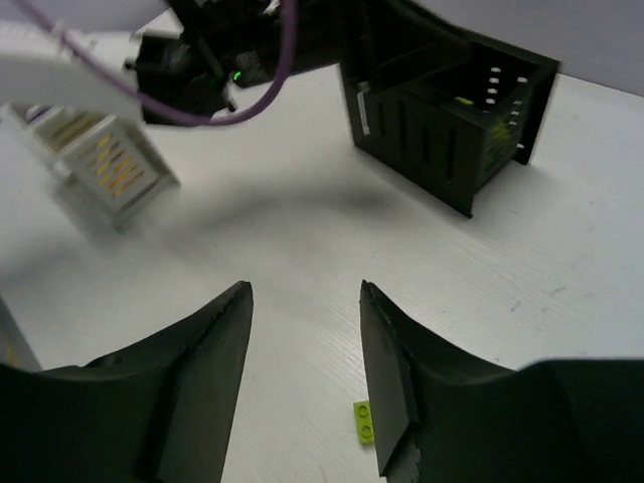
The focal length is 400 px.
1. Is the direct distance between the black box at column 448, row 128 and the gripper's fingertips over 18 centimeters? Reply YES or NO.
YES
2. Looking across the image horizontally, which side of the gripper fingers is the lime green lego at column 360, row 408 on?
right
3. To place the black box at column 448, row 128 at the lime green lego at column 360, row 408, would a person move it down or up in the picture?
down
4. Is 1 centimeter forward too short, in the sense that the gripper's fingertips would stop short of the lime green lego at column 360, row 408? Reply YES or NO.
YES
